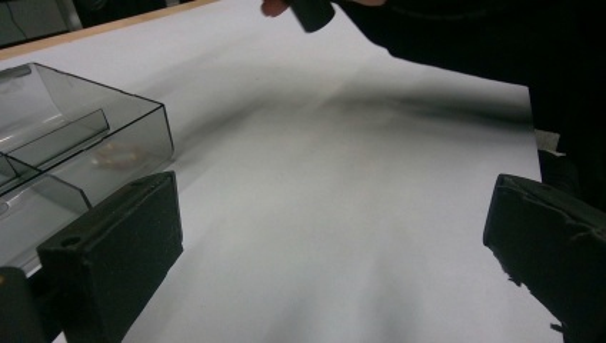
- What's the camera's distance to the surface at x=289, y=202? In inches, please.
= 7.5
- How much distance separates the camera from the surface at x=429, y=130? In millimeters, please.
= 261
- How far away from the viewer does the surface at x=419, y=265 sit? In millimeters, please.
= 160
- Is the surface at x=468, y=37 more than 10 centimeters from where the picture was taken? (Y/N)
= Y
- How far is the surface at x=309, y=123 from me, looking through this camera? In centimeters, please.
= 26.1
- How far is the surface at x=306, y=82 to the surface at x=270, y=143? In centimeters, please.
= 11.6
